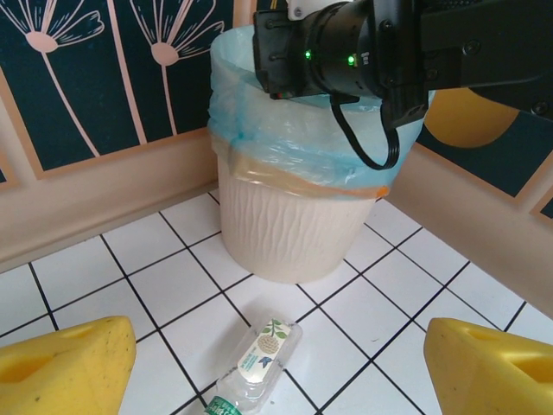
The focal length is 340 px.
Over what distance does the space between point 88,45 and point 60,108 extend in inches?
3.47

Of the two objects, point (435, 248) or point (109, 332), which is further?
point (435, 248)

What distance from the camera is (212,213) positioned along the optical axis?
2.005 ft

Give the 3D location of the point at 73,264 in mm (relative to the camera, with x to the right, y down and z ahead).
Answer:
(-295, 80, 497)

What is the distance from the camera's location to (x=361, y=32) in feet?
0.588

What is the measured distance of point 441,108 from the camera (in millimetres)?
621

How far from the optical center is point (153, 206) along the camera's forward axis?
0.610 metres

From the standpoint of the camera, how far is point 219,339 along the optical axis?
0.444m

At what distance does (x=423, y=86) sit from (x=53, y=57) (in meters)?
0.419

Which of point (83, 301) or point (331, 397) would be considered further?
point (83, 301)

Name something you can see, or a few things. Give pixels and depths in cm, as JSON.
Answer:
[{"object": "white-labelled bottle", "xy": [263, 350], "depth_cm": 38.0}]

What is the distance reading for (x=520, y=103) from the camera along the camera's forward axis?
0.149 meters

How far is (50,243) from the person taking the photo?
1.714 feet

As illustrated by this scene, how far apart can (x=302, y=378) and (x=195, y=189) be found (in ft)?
1.296

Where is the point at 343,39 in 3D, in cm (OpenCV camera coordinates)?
(3.9, -9.7, 19.5)

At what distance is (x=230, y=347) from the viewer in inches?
17.24

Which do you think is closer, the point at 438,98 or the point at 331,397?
the point at 331,397

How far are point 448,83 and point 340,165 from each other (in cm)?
18.6
